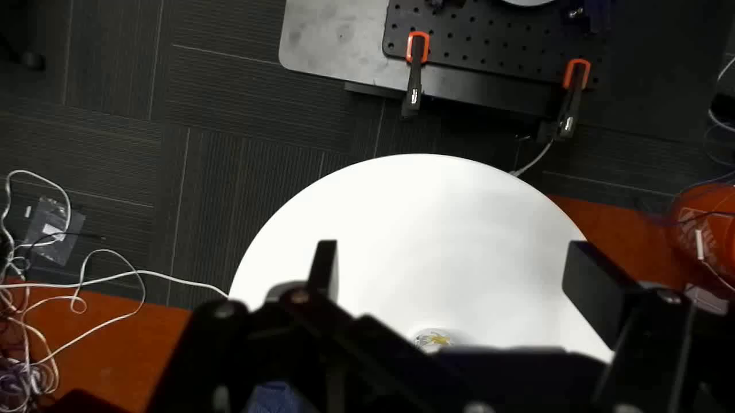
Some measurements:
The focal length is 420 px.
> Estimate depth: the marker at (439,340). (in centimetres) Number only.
58.6
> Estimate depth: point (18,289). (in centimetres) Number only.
144.8
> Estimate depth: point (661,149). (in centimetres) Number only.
127.7
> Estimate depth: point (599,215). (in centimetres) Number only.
131.0
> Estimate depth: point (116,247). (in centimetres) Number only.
140.9
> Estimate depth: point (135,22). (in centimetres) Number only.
130.5
